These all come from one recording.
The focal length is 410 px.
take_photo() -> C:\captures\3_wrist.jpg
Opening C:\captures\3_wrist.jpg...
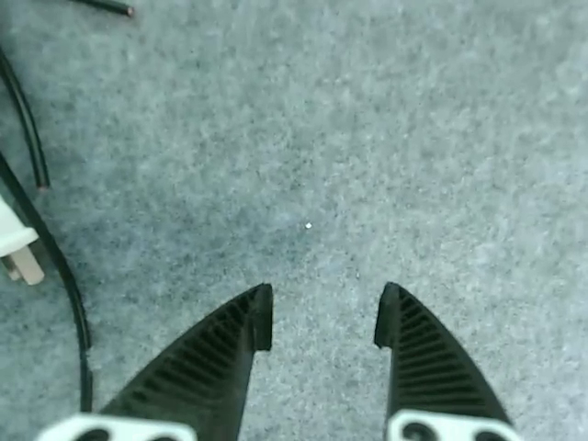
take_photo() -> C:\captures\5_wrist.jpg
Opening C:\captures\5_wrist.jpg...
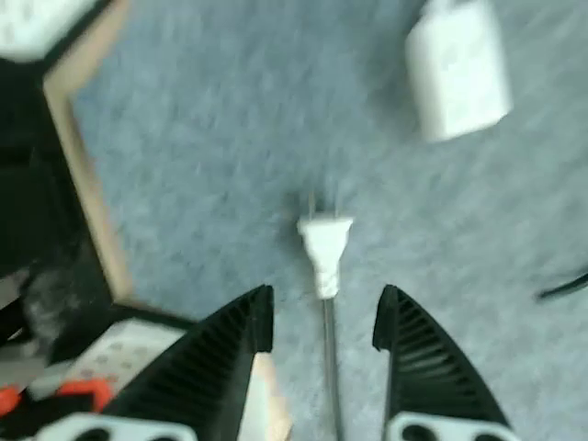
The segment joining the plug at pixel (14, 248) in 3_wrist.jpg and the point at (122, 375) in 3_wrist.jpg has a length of 6.1 cm.
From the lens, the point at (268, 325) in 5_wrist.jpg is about 12.0 cm away.
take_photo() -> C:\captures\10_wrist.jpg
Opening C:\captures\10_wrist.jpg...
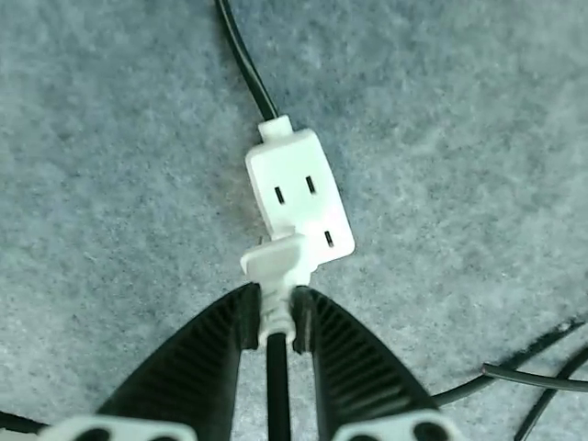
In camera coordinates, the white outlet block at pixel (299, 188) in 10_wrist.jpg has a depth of 14.9 cm.
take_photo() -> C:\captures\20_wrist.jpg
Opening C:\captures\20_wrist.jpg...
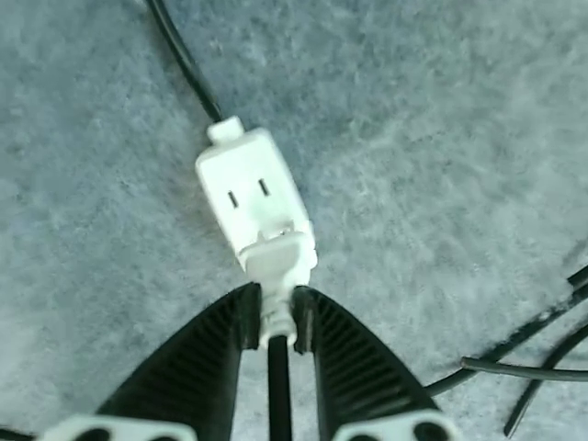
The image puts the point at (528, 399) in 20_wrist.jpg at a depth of 20.1 cm.
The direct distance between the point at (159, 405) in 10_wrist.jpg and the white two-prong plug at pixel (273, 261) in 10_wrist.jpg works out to 5.9 cm.
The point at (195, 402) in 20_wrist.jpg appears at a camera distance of 8.3 cm.
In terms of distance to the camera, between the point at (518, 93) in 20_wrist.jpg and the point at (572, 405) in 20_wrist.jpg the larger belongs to the point at (572, 405) in 20_wrist.jpg.
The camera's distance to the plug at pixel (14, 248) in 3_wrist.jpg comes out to 13.6 cm.
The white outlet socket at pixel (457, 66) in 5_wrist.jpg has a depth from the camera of 17.2 cm.
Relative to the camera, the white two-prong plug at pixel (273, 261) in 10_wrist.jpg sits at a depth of 13.2 cm.
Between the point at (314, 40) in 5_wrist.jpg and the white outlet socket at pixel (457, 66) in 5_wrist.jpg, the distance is 6.1 cm.
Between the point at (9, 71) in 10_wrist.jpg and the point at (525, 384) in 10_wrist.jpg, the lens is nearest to the point at (9, 71) in 10_wrist.jpg.
